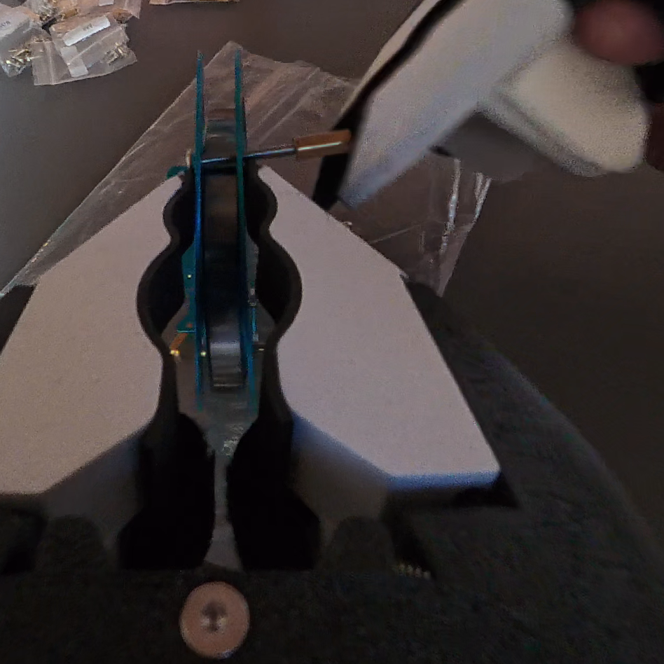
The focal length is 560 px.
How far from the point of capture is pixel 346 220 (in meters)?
0.266

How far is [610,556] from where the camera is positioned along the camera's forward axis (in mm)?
70

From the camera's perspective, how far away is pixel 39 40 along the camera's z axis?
0.302 meters

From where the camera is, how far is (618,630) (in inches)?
2.55

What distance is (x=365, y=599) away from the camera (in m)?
0.058

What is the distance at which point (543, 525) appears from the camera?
0.233ft

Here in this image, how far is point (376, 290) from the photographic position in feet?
0.318

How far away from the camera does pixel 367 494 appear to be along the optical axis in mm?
72
